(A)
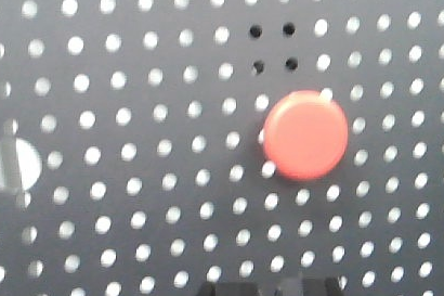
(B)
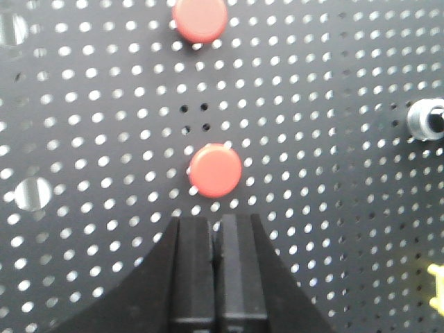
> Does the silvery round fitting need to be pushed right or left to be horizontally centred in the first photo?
right
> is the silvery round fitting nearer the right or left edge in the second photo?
right
